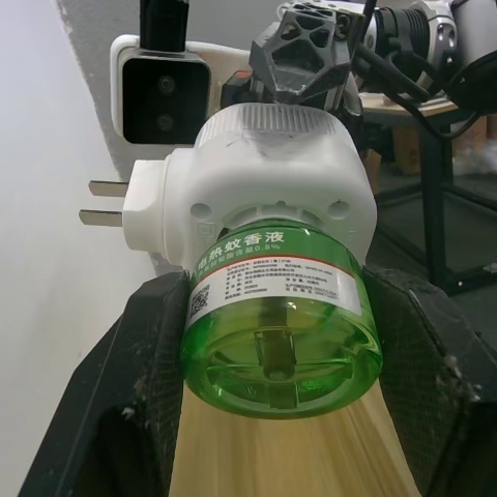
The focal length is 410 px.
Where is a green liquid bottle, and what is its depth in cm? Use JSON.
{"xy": [281, 344], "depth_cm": 7.6}
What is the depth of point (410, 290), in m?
0.075
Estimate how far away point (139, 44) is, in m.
0.182
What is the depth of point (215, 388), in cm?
8.4
